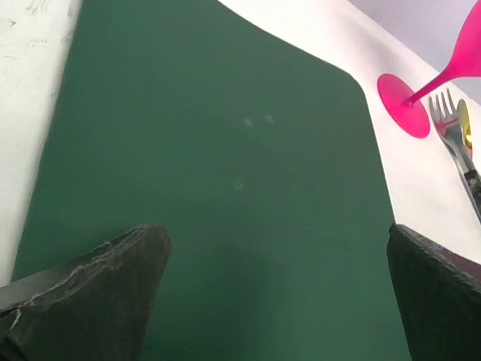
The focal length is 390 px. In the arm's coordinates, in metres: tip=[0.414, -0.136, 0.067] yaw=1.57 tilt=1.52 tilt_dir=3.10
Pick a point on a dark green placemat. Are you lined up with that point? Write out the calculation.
Dark green placemat: at (197, 125)
Where the gripper would land if lowered vertically: (214, 271)
Offset right in the picture ≈ -0.021 m
Offset up in the picture ≈ 0.076 m
Picture right, in the arm's axes = (cos(yaw), sin(yaw)) = (cos(1.57), sin(1.57)) = (0.001, 1.000)
Picture up, in the arm's axes = (-sin(yaw), cos(yaw)) = (-1.000, 0.001)
Move = offset right * picture right + offset up * picture up = -0.021 * (0.001, 1.000) + 0.076 * (-1.000, 0.001) = (-0.076, -0.021) m
New position = tip + move = (0.414, -0.136) + (-0.076, -0.021) = (0.338, -0.157) m
Distance to move = sqrt((-0.076)^2 + (-0.021)^2) = 0.079 m
Lined up (within 0.02 m)? 0.079 >= 0.02, so no
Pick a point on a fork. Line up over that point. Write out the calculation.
Fork: at (445, 115)
Where the gripper would land if lowered vertically: (214, 271)
Offset right in the picture ≈ 0.234 m
Offset up in the picture ≈ 0.226 m
Picture right, in the arm's axes = (cos(yaw), sin(yaw)) = (cos(1.57), sin(1.57)) = (0.001, 1.000)
Picture up, in the arm's axes = (-sin(yaw), cos(yaw)) = (-1.000, 0.001)
Move = offset right * picture right + offset up * picture up = 0.234 * (0.001, 1.000) + 0.226 * (-1.000, 0.001) = (-0.226, 0.234) m
New position = tip + move = (0.414, -0.136) + (-0.226, 0.234) = (0.188, 0.098) m
Distance to move = sqrt((-0.226)^2 + 0.234^2) = 0.325 m
Lined up to begin with (within 0.02 m)? 0.325 >= 0.02, so no
